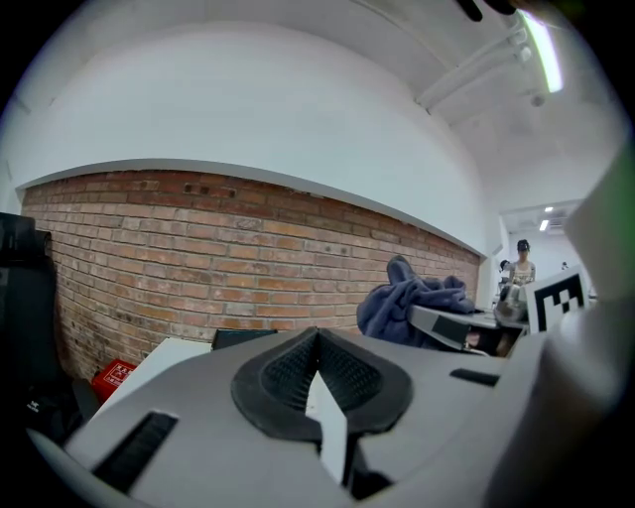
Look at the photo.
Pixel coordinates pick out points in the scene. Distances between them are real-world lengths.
A straight line from the point at (209,229) to the point at (221,140) would be 33.9 cm long.
A straight line from the point at (234,180) to the point at (416,233) would be 112.3 cm long.
A straight line from the point at (285,298) to the point at (355,212) would be 54.0 cm long.
The z-distance from the camera to the point at (355,212) is 74.8 cm.
Between the point at (209,229) and the point at (333,240), the one that lies farther from the camera is the point at (333,240).
Of the point at (416,233) and the point at (234,180), the more distant from the viewpoint is the point at (416,233).
